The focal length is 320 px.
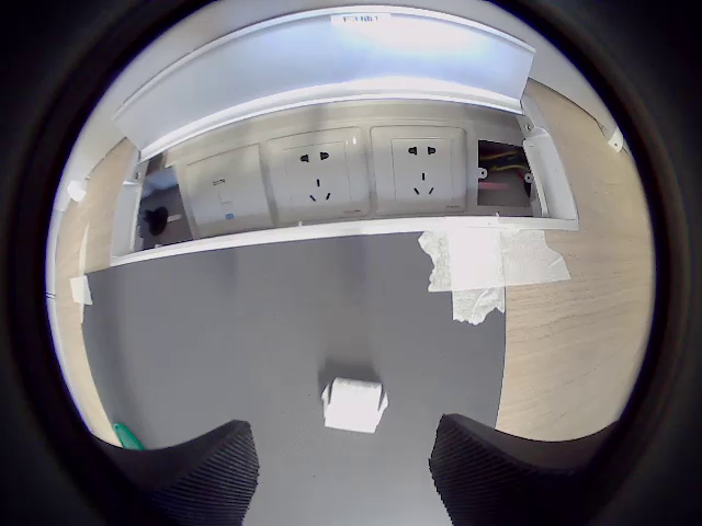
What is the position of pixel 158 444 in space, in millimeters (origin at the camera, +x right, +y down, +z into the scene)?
(-165, 146, 143)

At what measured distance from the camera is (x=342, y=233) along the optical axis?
0.146m

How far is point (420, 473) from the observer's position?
0.433 feet

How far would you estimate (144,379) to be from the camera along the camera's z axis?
0.148m

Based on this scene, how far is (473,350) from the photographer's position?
137mm

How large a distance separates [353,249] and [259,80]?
0.403 ft

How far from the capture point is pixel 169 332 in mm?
149

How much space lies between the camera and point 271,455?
139mm

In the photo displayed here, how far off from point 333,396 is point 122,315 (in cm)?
16.8

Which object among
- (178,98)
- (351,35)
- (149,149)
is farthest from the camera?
(149,149)

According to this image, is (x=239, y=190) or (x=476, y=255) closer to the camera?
(x=476, y=255)

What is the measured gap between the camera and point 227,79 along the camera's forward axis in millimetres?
130

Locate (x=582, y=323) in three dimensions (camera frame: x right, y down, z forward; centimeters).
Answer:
(14.7, 3.4, 13.3)

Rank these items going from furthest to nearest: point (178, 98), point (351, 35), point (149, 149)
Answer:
1. point (149, 149)
2. point (178, 98)
3. point (351, 35)

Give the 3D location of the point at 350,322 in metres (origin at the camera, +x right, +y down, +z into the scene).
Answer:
(-0.002, 0.023, 0.142)

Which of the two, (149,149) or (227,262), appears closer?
(227,262)

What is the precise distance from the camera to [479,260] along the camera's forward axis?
0.462 ft

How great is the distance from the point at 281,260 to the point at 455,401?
0.112 metres

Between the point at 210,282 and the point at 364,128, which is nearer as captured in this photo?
the point at 210,282

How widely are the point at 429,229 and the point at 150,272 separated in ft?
0.549

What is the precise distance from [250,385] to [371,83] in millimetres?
188

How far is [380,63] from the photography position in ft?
0.447

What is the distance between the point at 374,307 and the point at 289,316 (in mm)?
40
